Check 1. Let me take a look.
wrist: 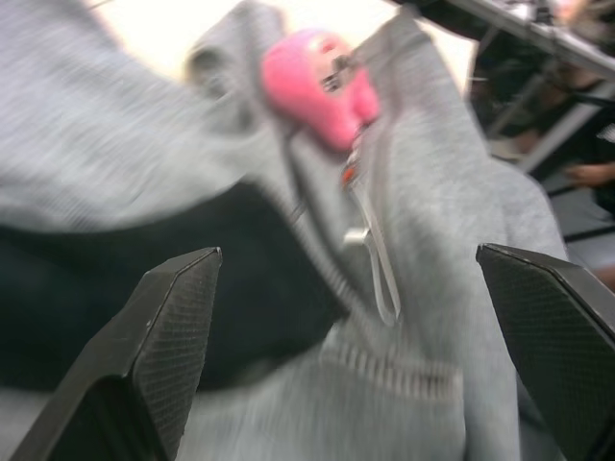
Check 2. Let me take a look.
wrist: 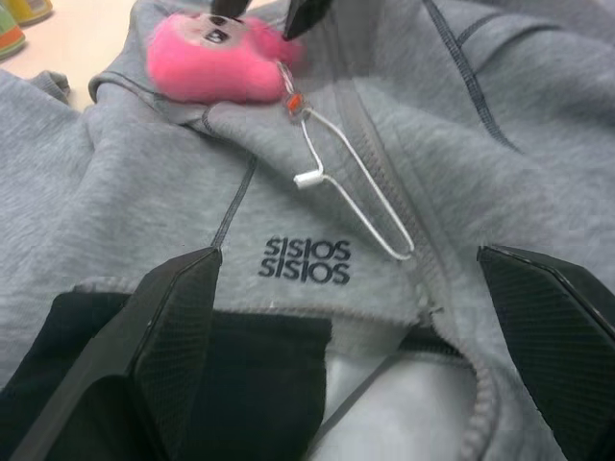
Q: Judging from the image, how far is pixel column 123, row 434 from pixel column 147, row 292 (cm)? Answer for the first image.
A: 2.4 centimetres
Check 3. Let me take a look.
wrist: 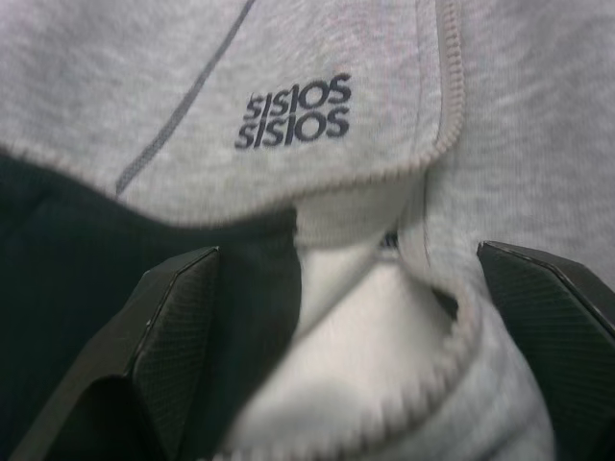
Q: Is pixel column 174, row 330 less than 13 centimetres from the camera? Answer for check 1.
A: Yes
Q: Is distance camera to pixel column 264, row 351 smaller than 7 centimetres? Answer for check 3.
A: No
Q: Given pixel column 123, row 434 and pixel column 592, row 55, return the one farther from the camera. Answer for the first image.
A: Pixel column 592, row 55
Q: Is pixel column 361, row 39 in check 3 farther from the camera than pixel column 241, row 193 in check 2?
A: No
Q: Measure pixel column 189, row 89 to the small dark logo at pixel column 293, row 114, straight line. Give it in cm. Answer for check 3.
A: 5.2 centimetres
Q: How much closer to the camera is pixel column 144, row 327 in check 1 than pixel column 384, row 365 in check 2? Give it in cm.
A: 6.1 centimetres
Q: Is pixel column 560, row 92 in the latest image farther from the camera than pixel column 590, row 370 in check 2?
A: Yes
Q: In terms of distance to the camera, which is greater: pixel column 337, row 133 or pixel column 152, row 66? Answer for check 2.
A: Pixel column 152, row 66
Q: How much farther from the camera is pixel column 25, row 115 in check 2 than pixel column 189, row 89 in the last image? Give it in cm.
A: 9.7 centimetres
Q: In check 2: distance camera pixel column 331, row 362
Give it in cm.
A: 12.3 centimetres
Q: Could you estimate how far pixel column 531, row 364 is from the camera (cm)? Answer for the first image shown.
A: 7.9 centimetres
